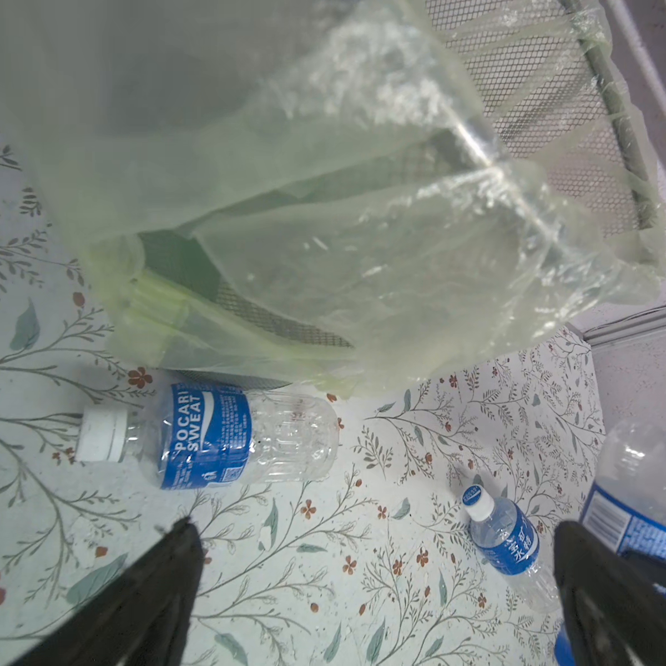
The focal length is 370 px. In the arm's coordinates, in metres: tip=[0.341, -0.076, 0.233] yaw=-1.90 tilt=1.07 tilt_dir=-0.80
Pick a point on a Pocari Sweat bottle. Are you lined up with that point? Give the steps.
Pocari Sweat bottle: pixel (222, 436)
Spot straight below the gripper: (176, 521)
Error right in the image ≈ 0.003 m
Error up in the image ≈ 0.046 m
Image right, in the arm's axes = (cos(yaw), sin(yaw)) = (cos(-1.90), sin(-1.90)) = (-0.323, -0.946)
Image up, in the arm's axes = (-sin(yaw), cos(yaw)) = (0.946, -0.323)
Move = error right × image right + error up × image up = 0.003 × (-0.323, -0.946) + 0.046 × (0.946, -0.323) = (0.043, -0.018) m
Goal = tip + move = (0.341, -0.076) + (0.043, -0.018) = (0.384, -0.094) m
Length of the move = √(0.043² + (-0.018)²) = 0.047 m
Lined up (within 0.02 m)? 0.047 ≥ 0.02, so no
